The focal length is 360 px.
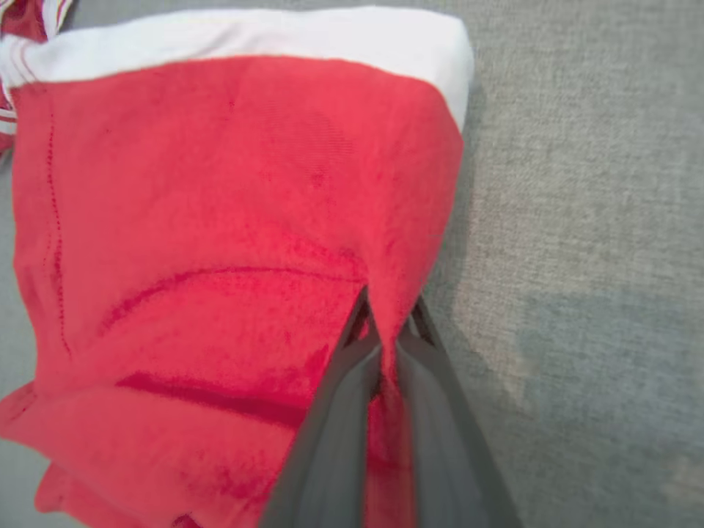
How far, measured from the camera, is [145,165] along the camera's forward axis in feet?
0.515

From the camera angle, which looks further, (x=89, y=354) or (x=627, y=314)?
(x=89, y=354)

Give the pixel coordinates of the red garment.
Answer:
[214, 219]

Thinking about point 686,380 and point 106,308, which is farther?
point 106,308

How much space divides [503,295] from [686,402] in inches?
1.89

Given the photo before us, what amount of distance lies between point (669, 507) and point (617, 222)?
0.070 meters

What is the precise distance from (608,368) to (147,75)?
0.206 m

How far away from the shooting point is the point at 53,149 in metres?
0.179

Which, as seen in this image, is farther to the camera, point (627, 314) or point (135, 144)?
point (135, 144)

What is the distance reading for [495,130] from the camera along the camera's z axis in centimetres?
10.7

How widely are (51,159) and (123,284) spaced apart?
8.4cm

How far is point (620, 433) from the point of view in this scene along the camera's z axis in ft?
0.272

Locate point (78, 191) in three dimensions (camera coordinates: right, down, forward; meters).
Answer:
(-0.125, -0.033, 0.170)

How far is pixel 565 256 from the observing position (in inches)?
3.68

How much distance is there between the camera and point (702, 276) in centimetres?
7.9

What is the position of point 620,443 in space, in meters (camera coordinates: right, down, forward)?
(0.066, 0.044, 0.083)

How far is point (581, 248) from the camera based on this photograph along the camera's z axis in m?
0.092

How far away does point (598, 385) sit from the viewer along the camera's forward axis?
86mm
